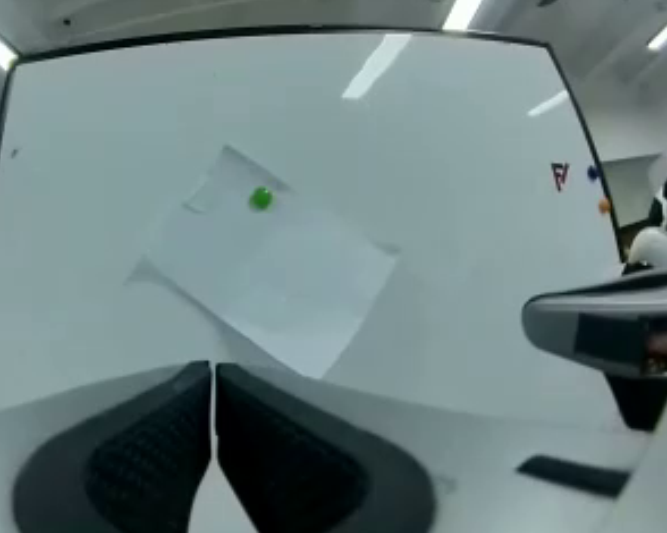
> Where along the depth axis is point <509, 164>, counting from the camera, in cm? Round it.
I'd say 63cm.
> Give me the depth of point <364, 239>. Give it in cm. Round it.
Maybe 53cm.
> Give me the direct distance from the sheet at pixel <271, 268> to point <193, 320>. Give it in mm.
They're about 131mm apart.
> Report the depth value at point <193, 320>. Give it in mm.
It's 452mm away.
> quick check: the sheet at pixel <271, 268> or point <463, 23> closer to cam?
The sheet at pixel <271, 268> is closer to the camera.
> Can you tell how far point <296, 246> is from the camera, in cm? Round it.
It's about 50cm away.
